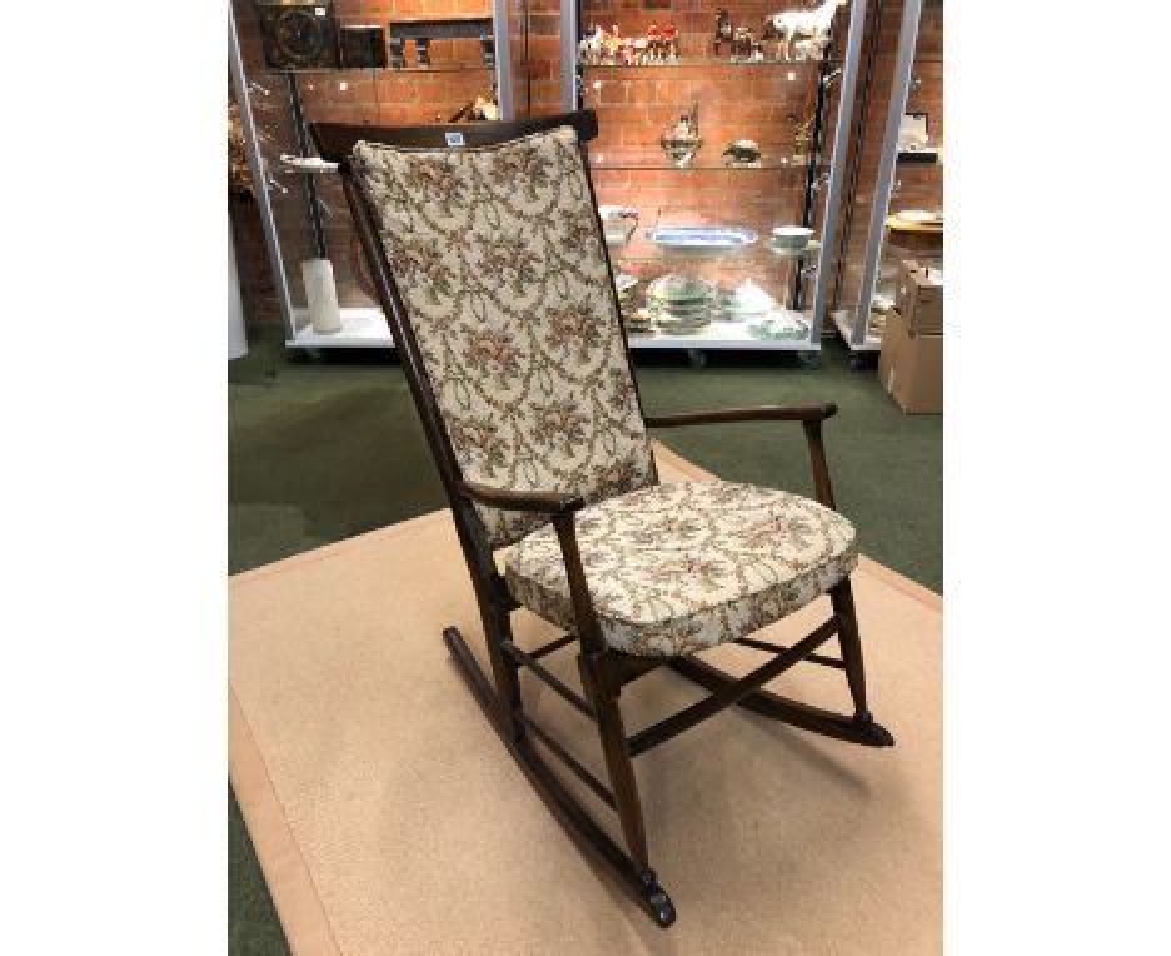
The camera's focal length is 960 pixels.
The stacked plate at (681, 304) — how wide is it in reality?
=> 0.22m
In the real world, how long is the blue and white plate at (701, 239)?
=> 0.34m
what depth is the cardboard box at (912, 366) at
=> 2.68m
